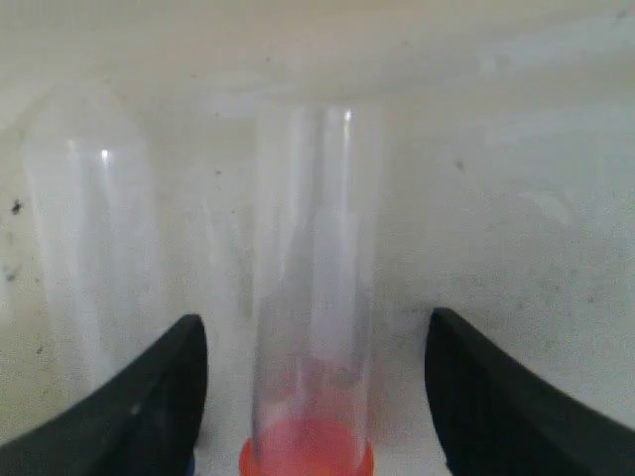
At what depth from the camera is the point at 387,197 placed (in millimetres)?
115

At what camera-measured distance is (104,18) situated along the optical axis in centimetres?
11.6

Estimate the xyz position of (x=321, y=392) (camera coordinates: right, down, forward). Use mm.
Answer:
(2, 47, 132)

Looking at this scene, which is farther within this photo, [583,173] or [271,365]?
[271,365]

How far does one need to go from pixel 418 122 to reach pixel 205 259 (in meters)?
0.064

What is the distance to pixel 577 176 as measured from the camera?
0.105 m

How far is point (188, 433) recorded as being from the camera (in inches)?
4.11

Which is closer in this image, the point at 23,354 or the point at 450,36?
the point at 450,36

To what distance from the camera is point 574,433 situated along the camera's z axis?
68 mm

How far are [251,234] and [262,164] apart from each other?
18 millimetres

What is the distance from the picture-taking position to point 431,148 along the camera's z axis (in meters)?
0.110

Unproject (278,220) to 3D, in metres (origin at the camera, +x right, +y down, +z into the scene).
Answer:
(-0.009, 0.001, 0.121)

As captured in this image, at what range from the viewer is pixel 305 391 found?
0.436 ft

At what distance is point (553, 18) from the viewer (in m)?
0.098

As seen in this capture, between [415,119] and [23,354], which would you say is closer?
[415,119]

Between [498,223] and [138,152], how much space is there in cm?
8.8

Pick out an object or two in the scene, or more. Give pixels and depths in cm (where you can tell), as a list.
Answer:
- orange cap (309, 459)
- tube (313, 249): 12.2 cm

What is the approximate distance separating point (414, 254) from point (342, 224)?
19 mm
